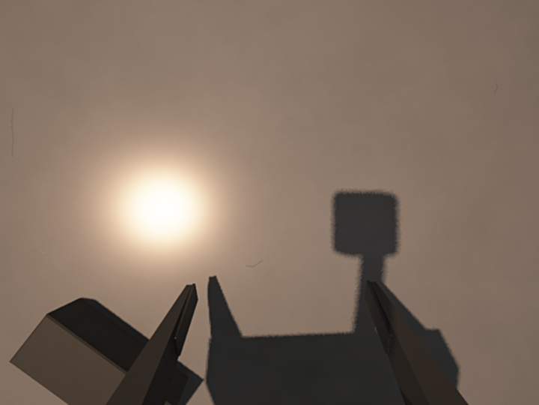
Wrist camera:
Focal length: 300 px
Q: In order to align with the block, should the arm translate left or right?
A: left
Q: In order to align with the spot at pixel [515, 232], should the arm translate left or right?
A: right
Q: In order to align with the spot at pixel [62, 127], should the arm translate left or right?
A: left
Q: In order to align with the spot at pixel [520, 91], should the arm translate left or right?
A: right
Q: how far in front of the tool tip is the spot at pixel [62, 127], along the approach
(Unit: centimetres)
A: 6.0
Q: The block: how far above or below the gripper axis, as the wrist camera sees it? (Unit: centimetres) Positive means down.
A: 2.2
